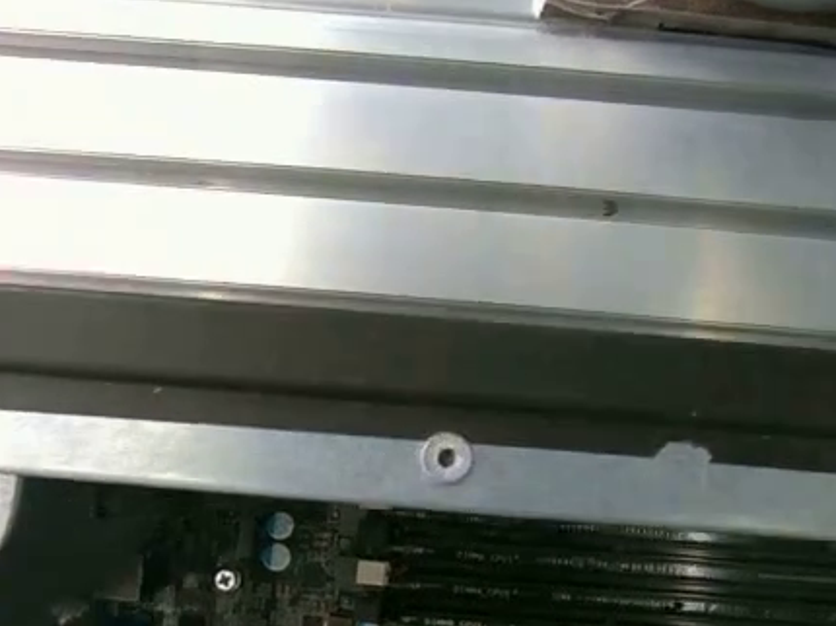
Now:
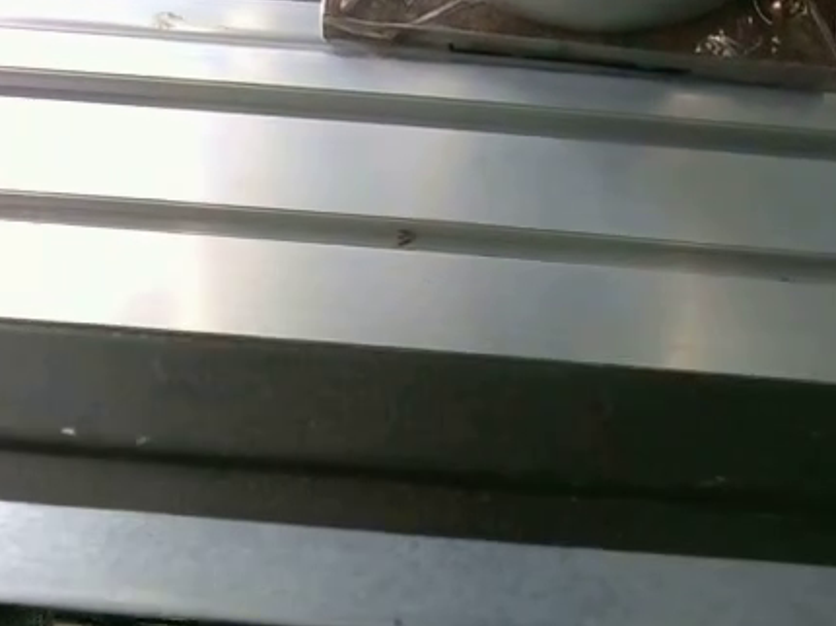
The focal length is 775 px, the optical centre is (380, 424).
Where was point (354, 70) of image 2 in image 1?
[566, 48]
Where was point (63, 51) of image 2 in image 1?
[291, 29]
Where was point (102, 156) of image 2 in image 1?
[333, 131]
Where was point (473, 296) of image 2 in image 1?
[679, 264]
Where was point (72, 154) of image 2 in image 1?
[306, 129]
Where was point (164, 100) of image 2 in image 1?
[388, 76]
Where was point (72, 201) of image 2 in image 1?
[308, 174]
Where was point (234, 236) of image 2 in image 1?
[458, 207]
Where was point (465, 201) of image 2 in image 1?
[672, 175]
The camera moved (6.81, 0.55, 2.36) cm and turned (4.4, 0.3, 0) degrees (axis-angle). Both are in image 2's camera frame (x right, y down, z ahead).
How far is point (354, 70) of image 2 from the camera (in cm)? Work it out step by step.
In image 1: (566, 48)
Lens distortion: small
Without the rotation = (566, 48) rotated by (-4.4, -0.3, 0) degrees = (556, 119)
Shift in x = 556 − 354 = 202 px
Pixels from centre = 556 − 380 = 176 px
Depth = (focal length × move right − pixels from centre × move ahead) / shift = (775 × 6.81 − 176 × 2.36) / 202 = (5277.75 − 415.36) / 202 = 4862.39 / 202 = 24.1 cm
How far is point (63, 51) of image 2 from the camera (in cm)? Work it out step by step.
In image 1: (291, 29)
Lens distortion: small
Without the rotation = (291, 29) rotated by (-4.4, -0.3, 0) degrees = (290, 101)
Shift in x = 290 − 63 = 227 px
Pixels from centre = 290 − 380 = -90 px
Depth = (focal length × move right − pixels from centre × move ahead) / shift = (775 × 6.81 − (-90) × 2.36) / 227 = (5277.75 − (-212.4)) / 227 = 5490.15 / 227 = 24.2 cm
